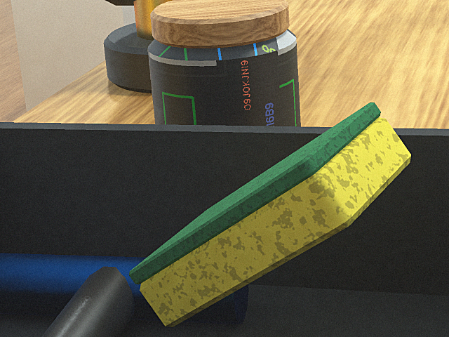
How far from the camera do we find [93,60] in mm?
2840

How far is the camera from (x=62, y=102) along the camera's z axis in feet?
2.641

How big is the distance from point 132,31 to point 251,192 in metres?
0.517

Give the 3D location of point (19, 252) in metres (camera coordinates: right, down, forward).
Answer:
(-0.097, 0.040, 0.511)

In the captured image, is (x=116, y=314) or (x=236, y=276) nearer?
(x=236, y=276)

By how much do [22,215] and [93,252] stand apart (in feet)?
0.125

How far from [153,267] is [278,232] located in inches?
2.23

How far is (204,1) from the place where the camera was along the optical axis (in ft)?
1.902

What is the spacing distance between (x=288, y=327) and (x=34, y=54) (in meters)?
2.529

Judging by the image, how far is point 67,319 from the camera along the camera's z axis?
40.7 cm

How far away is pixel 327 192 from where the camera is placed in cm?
34.1

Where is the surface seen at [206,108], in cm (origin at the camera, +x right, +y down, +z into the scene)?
(-0.9, -3.1, 54.5)

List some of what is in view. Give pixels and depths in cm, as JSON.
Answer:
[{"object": "sponge", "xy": [273, 217], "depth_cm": 35.4}]

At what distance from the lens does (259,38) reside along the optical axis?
541mm

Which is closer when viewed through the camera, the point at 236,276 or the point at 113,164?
the point at 236,276

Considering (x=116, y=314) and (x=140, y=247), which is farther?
(x=140, y=247)

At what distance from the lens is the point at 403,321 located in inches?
17.27

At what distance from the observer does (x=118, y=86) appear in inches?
32.73
